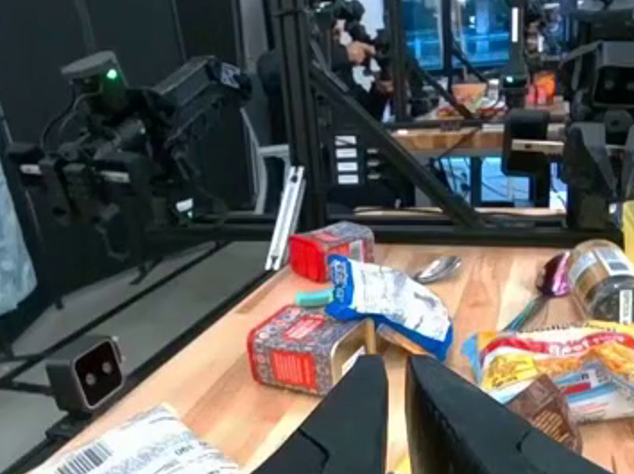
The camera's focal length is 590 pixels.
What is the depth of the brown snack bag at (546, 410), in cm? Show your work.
Actual size ≈ 4.1 cm
Opposite edges: (525, 390), (581, 445)
Size in the image = sqrt((581 - 525)^2 + (445 - 390)^2) = 78 px
Depth = focal length * actual size / size in the image = 590 * 4.1 / 78 = 31.0 cm
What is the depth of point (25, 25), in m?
2.579
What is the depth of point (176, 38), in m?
3.573
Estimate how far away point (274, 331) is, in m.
0.461
